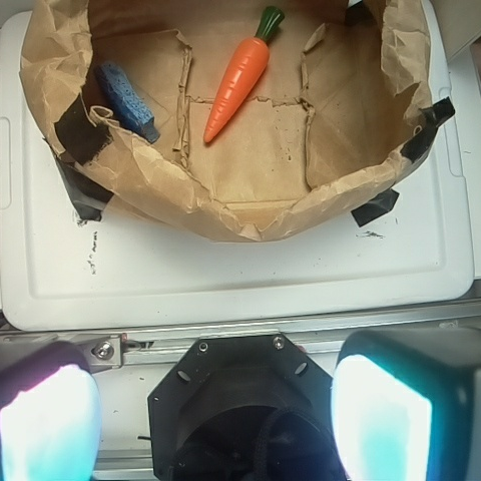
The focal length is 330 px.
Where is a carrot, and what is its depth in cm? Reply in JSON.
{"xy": [237, 79], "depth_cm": 26.6}
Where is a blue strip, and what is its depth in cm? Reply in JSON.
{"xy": [126, 95], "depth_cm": 25.6}
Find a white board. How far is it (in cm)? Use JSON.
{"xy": [228, 272], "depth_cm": 27.1}
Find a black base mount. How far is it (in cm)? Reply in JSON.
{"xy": [244, 402], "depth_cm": 18.9}
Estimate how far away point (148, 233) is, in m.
0.27
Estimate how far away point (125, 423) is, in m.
0.28
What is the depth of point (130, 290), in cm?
27.3
